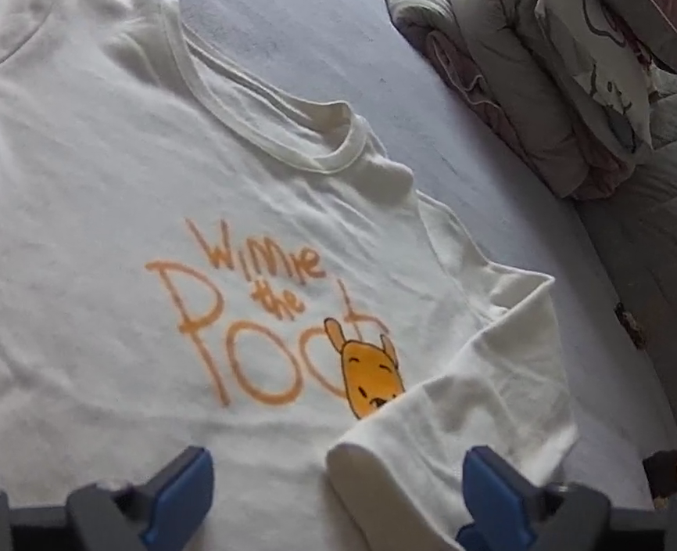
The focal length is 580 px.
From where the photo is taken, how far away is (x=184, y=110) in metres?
0.270

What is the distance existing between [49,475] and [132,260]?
86mm

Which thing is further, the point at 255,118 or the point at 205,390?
the point at 255,118

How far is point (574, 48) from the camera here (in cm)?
80.0

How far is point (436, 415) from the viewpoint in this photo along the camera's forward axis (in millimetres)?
262

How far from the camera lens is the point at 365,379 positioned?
0.845 ft

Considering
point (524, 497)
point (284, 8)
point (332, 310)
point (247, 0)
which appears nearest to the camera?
point (524, 497)

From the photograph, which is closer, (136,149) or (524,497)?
(524,497)

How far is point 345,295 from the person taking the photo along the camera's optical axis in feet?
0.944

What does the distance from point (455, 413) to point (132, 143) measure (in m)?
0.194

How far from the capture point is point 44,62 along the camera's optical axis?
0.208 metres

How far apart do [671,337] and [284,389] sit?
90.7 centimetres

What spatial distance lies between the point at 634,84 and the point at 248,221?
34.52 inches

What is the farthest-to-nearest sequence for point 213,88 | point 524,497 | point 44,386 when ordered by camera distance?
point 213,88, point 44,386, point 524,497

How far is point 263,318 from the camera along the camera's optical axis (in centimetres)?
23.3

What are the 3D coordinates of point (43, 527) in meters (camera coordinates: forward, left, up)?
(0.082, 0.049, -0.041)

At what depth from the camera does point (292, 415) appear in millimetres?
210

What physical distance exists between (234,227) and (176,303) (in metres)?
0.064

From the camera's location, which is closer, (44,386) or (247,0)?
(44,386)

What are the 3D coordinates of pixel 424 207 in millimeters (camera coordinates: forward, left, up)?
(425, -63, 51)

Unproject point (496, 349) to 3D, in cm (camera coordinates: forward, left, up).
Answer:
(34.2, -9.5, -4.4)

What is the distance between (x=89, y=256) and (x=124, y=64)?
12.5cm

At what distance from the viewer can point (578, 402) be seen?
1.641ft
